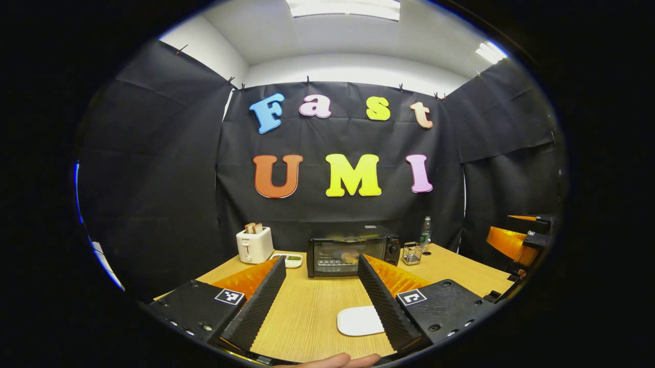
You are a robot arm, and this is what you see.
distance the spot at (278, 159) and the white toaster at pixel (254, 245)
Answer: About 59.9 cm
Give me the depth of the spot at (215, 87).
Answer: About 72.1 cm
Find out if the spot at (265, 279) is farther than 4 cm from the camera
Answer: Yes
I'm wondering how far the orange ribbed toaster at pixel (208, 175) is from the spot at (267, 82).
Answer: I'd need a view that shows the orange ribbed toaster, and this one doesn't.
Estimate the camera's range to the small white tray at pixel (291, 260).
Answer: About 65.8 cm
